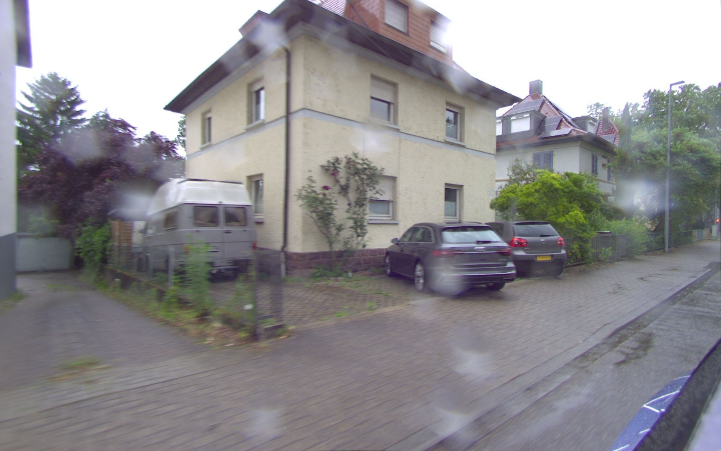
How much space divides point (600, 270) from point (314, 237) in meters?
8.45

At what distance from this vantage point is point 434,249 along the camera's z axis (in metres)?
7.08

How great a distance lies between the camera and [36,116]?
117ft

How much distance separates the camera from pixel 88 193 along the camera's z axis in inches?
661

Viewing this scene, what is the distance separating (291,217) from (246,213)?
1.21 m

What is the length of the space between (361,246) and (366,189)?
65.7 inches

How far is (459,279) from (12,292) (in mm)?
15293

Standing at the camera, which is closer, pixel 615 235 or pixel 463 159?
pixel 463 159

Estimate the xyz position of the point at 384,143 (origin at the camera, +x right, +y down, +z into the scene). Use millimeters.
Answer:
(875, -2266, 11368)

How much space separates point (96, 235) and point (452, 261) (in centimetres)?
1562

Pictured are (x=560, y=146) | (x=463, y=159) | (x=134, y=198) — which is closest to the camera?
(x=463, y=159)

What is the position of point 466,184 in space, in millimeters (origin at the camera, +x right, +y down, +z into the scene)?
(4257, -1337, 14259)

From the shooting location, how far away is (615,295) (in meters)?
7.45

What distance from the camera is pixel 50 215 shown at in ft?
60.7

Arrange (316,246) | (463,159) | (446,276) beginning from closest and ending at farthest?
1. (446,276)
2. (316,246)
3. (463,159)

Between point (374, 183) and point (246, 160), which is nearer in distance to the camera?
point (374, 183)

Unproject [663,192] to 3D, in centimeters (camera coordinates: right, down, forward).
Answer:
(1782, -161, 2160)

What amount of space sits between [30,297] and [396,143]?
1342 centimetres

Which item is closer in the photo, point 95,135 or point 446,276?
point 446,276

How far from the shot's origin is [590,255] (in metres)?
11.6

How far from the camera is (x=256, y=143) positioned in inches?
455

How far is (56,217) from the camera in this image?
64.6 ft

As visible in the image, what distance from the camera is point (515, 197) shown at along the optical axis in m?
11.9
